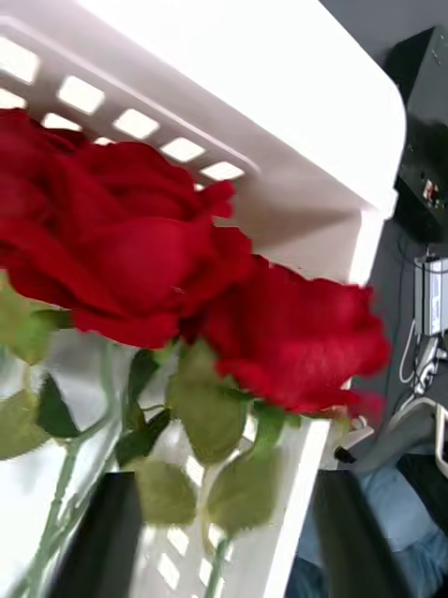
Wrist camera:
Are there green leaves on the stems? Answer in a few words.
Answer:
Yes, there are green leaves.
Measure the straight-line distance from the point at <260, 480> to the red flowers at <140, 252>. Measure in cm. Digits only.
Answer:
11.7
Which of the point at <365, 524> or the point at <311, 304> is the shorter distance from the camera?
Answer:
point at <365, 524>
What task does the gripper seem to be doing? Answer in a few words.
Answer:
Handling artificial roses in a basket
Guess how far the red flowers at <140, 252> is from the lens. Measure in cm. Digits only.
Answer:
12.0
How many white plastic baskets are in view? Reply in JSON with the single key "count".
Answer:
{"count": 1}
